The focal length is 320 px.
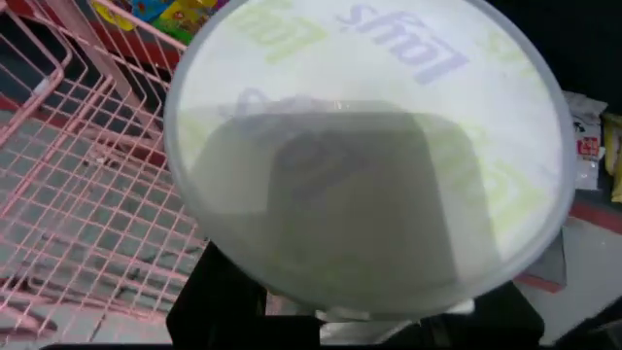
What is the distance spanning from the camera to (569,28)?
649 millimetres

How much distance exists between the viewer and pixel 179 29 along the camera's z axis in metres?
0.567

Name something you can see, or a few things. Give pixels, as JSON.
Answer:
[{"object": "white lid", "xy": [364, 146]}]

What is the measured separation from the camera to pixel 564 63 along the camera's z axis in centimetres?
71.6

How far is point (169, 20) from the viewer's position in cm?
56.7

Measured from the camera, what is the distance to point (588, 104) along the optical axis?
730 mm
